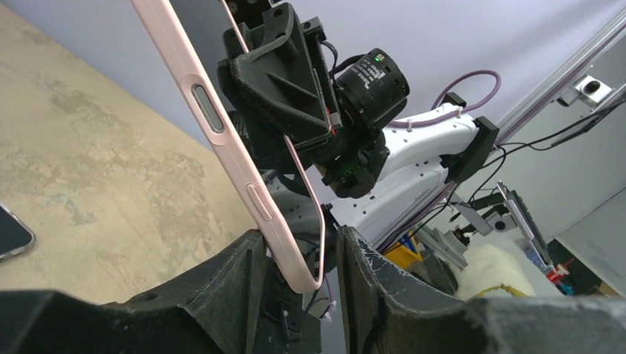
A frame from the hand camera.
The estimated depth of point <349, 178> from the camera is 34cm.
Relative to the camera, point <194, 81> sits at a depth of 11cm.
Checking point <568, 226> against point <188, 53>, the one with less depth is point <188, 53>.
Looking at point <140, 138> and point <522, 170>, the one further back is point <522, 170>.
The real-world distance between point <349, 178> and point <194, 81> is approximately 24cm.
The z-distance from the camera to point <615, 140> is 240cm.
